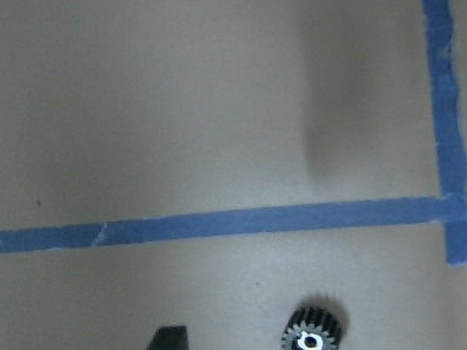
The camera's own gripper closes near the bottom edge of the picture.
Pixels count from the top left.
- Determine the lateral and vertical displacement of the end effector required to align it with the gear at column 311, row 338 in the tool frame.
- Go 13 millimeters to the left and 23 millimeters down.
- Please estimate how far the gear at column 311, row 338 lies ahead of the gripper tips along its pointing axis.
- Something like 49 millimeters.
